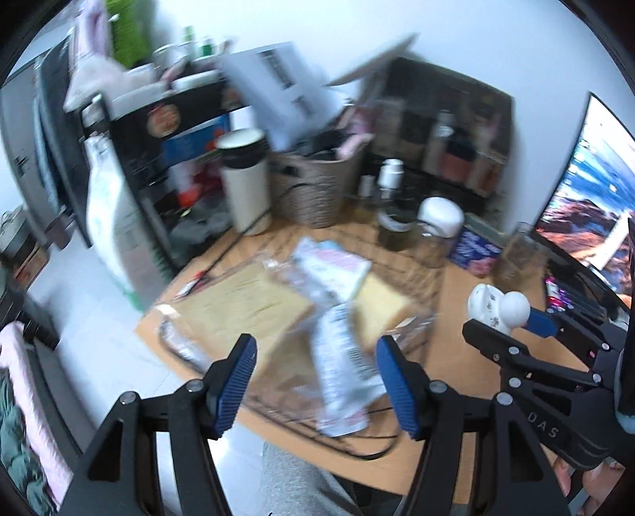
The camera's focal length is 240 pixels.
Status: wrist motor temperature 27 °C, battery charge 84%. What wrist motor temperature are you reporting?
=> My wrist motor temperature is 27 °C.
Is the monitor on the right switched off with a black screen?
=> No, it's on.
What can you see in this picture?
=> Black gripper jaws with blue pads reach over a cluttered wooden table holding a wire tray of plastic-wrapped items, with bottles, a basket and storage containers behind it and a lit monitor to the right.
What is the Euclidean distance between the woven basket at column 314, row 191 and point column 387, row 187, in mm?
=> 124 mm.
